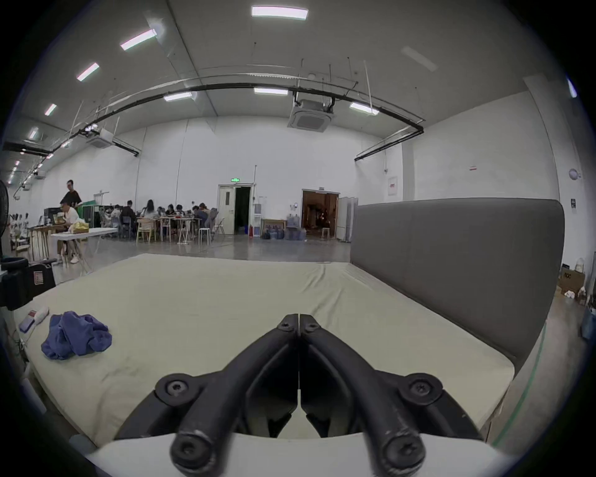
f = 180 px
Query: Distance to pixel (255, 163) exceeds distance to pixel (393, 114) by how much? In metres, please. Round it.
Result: 3.4 metres
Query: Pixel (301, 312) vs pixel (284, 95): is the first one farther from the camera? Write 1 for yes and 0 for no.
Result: 0
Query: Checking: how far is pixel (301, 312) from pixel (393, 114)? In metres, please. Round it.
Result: 5.0 metres
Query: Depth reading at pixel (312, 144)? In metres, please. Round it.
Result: 7.0 metres
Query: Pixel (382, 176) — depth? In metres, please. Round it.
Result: 7.8 metres
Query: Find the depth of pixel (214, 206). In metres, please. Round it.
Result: 6.6 metres
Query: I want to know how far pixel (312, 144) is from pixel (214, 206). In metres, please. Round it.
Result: 4.9 metres
